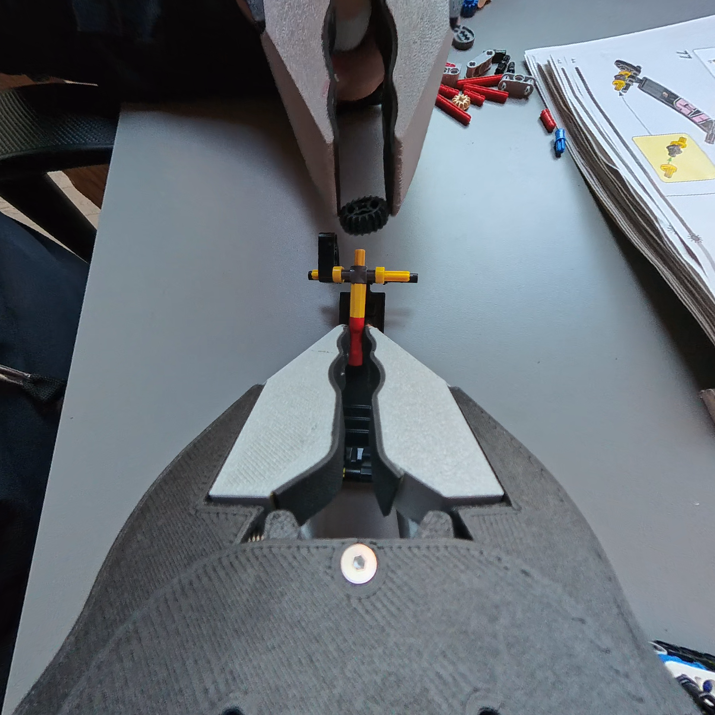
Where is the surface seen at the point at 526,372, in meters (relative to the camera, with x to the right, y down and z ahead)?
(0.086, 0.008, 0.152)

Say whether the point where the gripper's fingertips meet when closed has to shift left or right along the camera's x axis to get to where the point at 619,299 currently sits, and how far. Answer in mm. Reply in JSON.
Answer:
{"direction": "right", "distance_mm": 140}

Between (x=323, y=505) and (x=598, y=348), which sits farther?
(x=598, y=348)

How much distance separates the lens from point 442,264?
0.175 meters

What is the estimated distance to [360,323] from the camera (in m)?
0.145

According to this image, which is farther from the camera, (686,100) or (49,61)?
(49,61)

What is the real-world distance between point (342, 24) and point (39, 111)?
29.7 centimetres

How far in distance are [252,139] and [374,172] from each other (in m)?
0.097

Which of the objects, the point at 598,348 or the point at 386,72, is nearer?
the point at 386,72

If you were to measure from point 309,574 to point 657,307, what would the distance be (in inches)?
8.08

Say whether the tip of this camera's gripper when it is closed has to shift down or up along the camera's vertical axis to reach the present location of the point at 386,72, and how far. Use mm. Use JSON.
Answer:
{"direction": "up", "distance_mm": 99}

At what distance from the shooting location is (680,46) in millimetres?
205

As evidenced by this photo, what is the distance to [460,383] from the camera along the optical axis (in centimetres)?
15.3

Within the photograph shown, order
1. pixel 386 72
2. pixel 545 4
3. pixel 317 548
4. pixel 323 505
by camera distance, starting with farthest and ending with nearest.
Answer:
1. pixel 545 4
2. pixel 386 72
3. pixel 323 505
4. pixel 317 548

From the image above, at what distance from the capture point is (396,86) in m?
0.110

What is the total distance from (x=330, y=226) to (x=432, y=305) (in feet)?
0.272

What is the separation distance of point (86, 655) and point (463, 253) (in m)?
0.197

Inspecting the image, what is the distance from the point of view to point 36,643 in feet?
0.439

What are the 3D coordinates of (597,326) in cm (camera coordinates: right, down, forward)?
(12.5, -1.6, 15.6)

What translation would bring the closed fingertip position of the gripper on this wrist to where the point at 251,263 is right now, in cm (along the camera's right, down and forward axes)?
(-6.6, -4.5, 3.4)

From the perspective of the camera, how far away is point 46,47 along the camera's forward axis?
0.213 meters

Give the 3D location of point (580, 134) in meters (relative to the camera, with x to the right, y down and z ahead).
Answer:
(0.138, -0.138, 0.185)

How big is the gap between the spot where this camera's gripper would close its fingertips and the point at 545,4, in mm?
310

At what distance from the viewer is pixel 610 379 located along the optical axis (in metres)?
0.147

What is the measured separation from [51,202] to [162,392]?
350 mm

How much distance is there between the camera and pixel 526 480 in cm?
6.8

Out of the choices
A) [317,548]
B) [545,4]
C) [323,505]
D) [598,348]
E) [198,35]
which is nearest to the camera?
[317,548]
